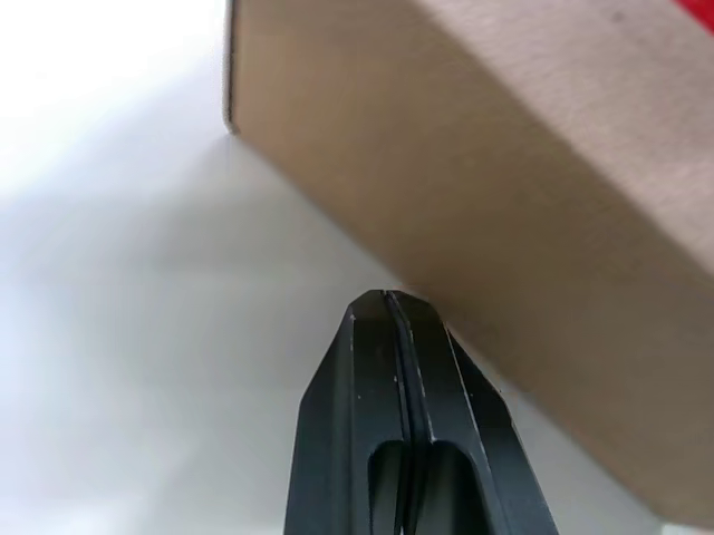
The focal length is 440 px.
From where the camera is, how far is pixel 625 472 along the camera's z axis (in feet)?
0.318

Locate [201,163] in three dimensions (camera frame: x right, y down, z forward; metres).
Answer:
(-0.036, -0.025, 0.102)

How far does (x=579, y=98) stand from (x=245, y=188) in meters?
0.073

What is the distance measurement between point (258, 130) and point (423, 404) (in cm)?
6.9

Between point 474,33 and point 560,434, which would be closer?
point 474,33

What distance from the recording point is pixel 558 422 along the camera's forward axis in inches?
3.92

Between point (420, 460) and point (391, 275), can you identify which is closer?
point (420, 460)

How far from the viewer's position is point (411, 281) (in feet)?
0.320

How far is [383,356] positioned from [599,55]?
51 millimetres

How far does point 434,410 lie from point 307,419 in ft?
0.058

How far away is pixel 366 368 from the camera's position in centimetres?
6.4

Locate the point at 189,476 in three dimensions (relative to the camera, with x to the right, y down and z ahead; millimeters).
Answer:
(-32, 40, 84)

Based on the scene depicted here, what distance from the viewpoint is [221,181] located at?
0.335 feet

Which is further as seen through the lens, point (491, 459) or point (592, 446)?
point (592, 446)

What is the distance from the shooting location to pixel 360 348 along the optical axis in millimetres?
67

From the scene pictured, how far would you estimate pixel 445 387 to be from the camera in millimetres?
63

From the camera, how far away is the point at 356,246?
0.339 ft

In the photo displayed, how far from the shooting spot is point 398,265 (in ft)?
0.317

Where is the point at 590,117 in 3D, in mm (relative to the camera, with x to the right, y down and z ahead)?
(28, -18, 53)

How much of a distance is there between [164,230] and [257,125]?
0.101 feet
